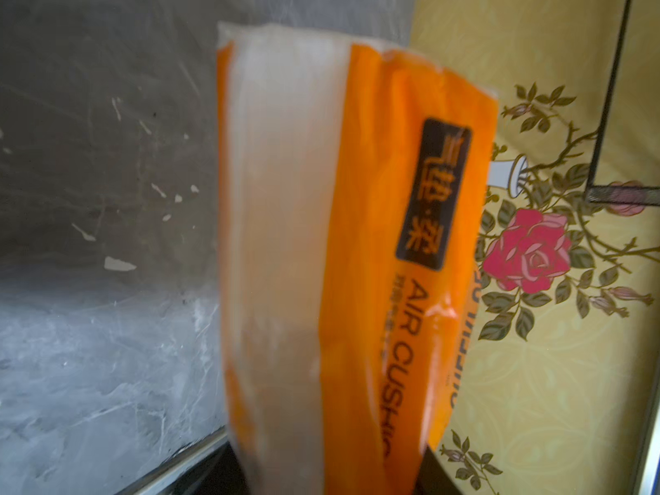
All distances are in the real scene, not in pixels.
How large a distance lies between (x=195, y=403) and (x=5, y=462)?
4.04 inches

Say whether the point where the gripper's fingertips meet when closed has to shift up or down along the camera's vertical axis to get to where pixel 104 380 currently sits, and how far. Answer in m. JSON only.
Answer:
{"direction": "down", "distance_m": 0.024}

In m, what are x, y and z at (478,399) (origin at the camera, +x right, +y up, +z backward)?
(0.249, -0.239, -0.479)

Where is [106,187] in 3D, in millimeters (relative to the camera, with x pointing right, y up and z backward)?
(-118, 30, -142)

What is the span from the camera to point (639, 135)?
0.39m

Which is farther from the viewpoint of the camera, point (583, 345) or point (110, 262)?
point (583, 345)

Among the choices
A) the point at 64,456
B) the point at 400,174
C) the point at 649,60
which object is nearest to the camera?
the point at 400,174

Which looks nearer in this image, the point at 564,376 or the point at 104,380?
the point at 104,380

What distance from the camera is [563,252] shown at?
1.398 feet

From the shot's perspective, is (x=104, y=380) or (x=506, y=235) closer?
(x=104, y=380)

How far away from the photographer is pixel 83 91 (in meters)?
0.13

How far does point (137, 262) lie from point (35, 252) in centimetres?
4.4

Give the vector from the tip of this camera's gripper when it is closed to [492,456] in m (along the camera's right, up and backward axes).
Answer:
(0.267, -0.271, -0.371)

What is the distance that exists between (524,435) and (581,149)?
0.42 meters

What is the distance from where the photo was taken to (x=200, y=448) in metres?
0.23

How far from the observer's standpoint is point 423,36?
52.8 centimetres

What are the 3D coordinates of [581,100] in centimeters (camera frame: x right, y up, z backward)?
(37.3, 20.6, -41.7)

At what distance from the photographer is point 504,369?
461mm

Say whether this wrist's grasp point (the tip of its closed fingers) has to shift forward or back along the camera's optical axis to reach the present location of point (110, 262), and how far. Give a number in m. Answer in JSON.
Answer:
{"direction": "forward", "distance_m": 0.053}

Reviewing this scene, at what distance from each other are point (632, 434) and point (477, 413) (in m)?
0.18

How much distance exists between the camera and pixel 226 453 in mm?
65

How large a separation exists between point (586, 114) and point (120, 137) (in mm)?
574

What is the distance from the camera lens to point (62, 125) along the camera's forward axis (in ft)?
0.40

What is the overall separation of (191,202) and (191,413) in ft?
0.50

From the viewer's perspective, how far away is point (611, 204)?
39.9cm

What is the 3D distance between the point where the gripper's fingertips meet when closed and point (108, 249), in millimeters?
137

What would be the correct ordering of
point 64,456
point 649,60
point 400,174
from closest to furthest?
point 400,174 → point 64,456 → point 649,60
